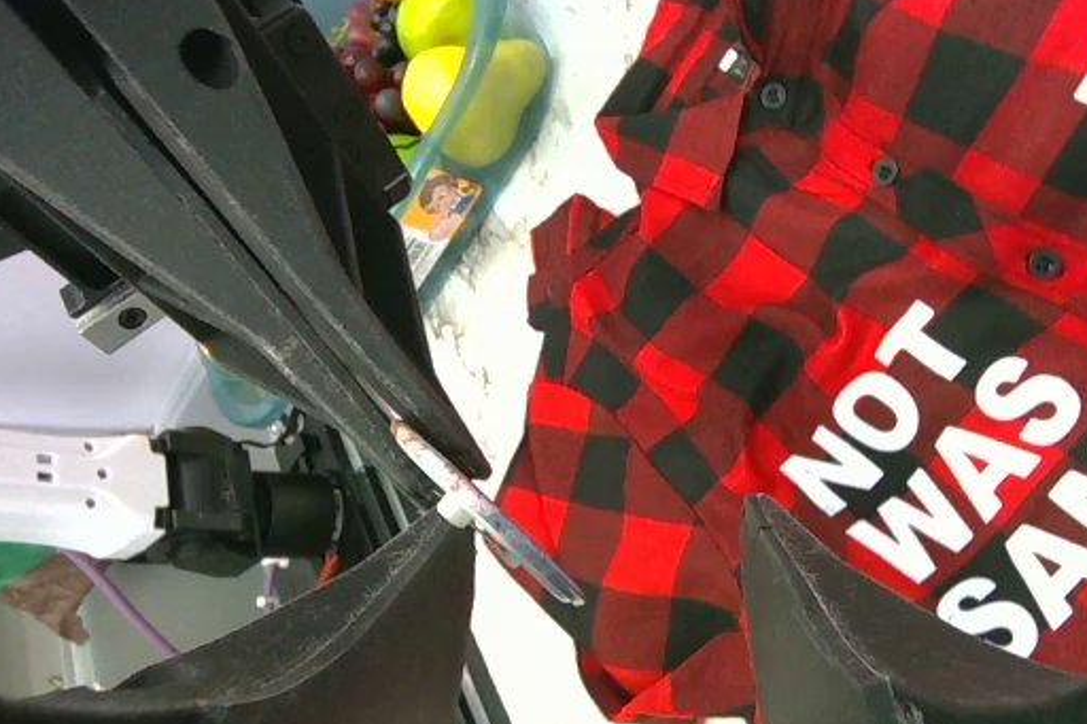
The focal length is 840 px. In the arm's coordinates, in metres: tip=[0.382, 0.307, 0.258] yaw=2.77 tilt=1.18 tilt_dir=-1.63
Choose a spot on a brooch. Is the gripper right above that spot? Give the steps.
Brooch: pixel (489, 521)
Where the gripper would land: (978, 542)
Error right in the picture ≈ -0.003 m
Error up in the picture ≈ -0.002 m
Picture right, in the arm's axes = (cos(yaw), sin(yaw)) = (cos(2.77), sin(2.77)) = (-0.932, 0.363)
Picture up, in the arm's axes = (-sin(yaw), cos(yaw)) = (-0.363, -0.932)
Move = error right * picture right + error up * picture up = -0.003 * (-0.932, 0.363) + (-0.002) * (-0.363, -0.932) = (0.004, 0.001) m
New position = tip + move = (0.382, 0.307) + (0.004, 0.001) = (0.386, 0.308) m
Distance to move = sqrt(0.004^2 + 0.001^2) = 0.004 m
Lined up (within 0.02 m)? 0.004 < 0.02, so yes
